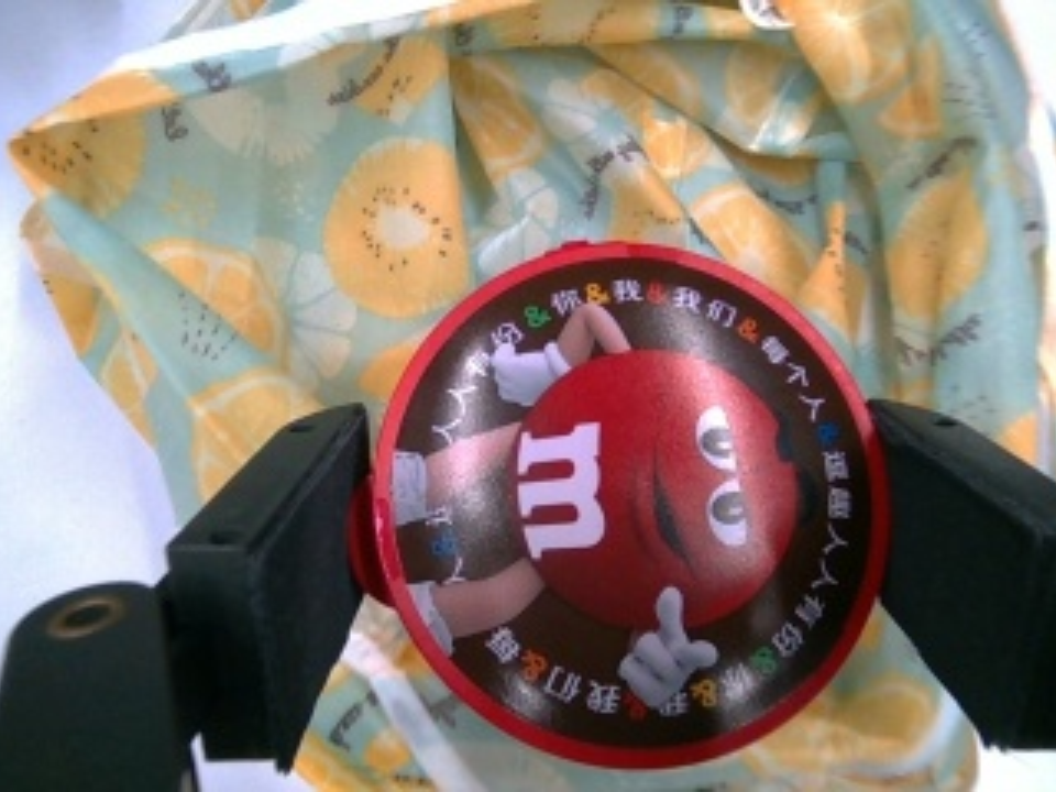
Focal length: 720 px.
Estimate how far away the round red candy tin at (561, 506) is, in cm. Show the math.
True size ≈ 6.1 cm
Endpoints: (377, 506), (882, 506)
Apparent size = 882 - 377 = 505 px
Distance from the camera = focal length * true size / apparent size = 720 * 6.1 / 505 = 8.7 cm
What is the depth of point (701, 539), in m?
0.085
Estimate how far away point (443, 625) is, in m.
0.084
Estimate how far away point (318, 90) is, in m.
0.199
